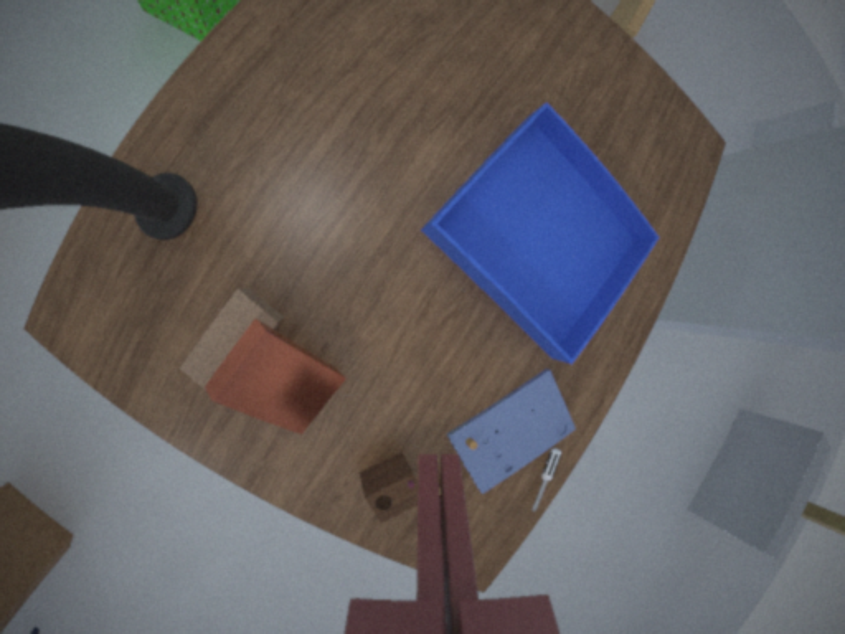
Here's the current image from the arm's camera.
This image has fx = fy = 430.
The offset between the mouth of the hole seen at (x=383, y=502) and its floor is 15 millimeters.
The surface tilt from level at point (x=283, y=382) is 42°.
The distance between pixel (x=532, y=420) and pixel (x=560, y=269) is 233 millimeters.
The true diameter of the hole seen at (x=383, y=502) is 23 millimeters.
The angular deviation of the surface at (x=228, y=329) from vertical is 90°.
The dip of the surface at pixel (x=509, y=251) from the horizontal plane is 0°.
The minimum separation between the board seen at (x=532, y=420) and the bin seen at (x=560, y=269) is 18 millimeters.
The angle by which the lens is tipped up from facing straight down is 14°.
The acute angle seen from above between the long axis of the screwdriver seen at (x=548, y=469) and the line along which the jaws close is 73°.
